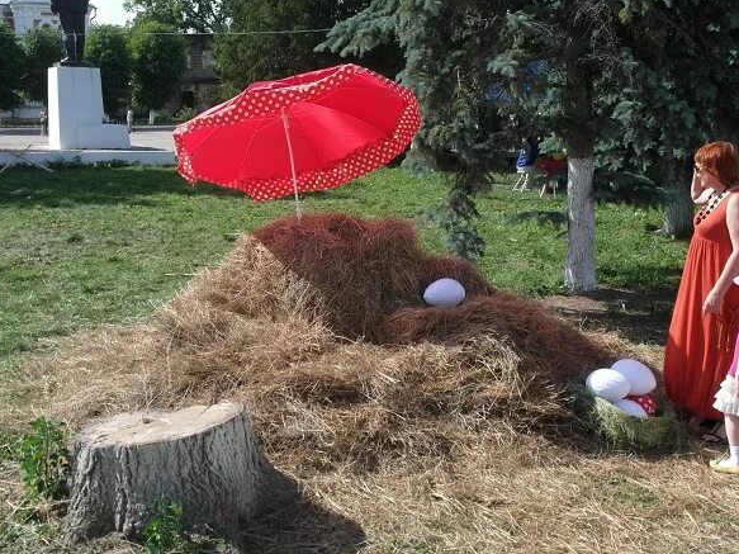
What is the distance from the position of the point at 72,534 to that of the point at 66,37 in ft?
69.5

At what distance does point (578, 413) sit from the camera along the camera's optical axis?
5217 mm

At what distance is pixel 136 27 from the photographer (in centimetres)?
6513

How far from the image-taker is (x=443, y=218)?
8124 mm

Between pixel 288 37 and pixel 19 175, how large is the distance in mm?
12232

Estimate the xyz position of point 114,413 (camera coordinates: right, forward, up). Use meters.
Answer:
(-1.45, 5.10, -0.78)

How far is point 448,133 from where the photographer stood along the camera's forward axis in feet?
25.4

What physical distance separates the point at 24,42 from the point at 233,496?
185ft

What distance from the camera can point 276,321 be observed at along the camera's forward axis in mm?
5557

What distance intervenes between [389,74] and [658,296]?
18.0 m

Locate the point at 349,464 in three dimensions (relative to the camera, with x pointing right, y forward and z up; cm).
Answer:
(-11, 467, -97)

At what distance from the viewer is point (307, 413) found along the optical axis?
4.87 m

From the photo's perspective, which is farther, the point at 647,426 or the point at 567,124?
the point at 567,124

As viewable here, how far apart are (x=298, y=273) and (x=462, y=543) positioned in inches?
86.3

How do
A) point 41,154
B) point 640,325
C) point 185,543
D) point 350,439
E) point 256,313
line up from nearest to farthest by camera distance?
point 185,543 < point 350,439 < point 256,313 < point 640,325 < point 41,154

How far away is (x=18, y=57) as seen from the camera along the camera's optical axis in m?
52.0

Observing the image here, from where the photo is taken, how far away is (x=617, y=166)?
10.1 m

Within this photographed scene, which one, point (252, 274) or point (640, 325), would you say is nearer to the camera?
point (252, 274)

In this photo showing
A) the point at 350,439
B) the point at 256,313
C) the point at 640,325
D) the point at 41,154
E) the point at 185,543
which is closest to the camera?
the point at 185,543

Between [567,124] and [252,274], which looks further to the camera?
[567,124]

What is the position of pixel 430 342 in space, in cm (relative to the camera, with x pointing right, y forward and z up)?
(36, 533, -39)

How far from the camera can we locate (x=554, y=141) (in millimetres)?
10047

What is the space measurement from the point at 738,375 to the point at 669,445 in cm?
64
